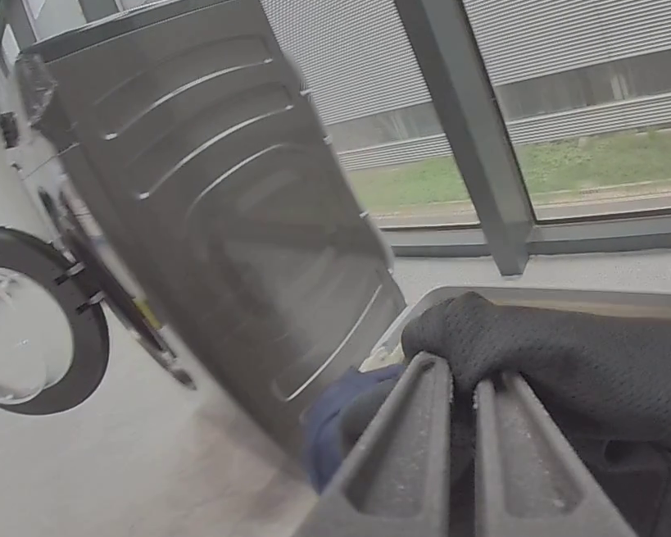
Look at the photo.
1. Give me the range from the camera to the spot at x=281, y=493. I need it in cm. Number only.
87.0
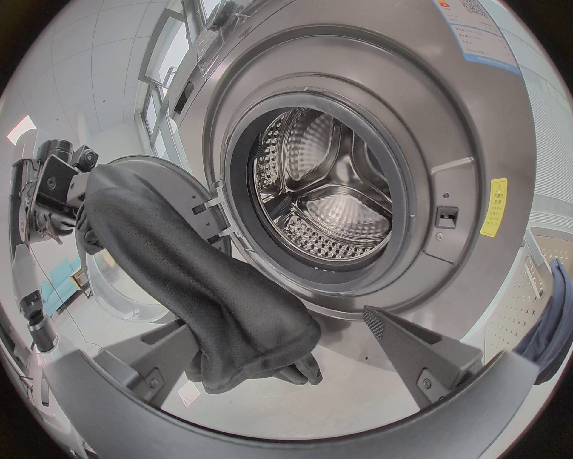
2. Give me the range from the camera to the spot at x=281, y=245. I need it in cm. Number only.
37.5
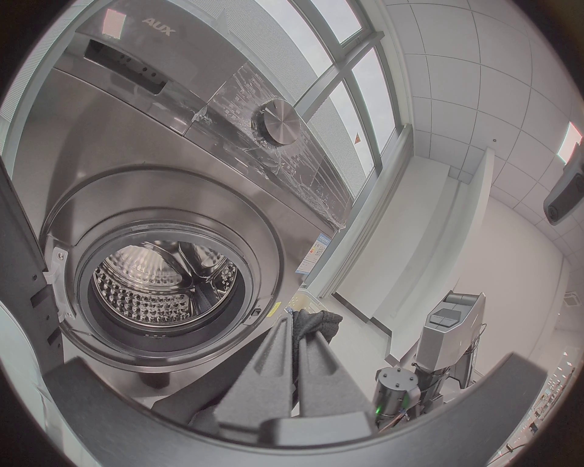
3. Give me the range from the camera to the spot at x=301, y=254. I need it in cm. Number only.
34.6
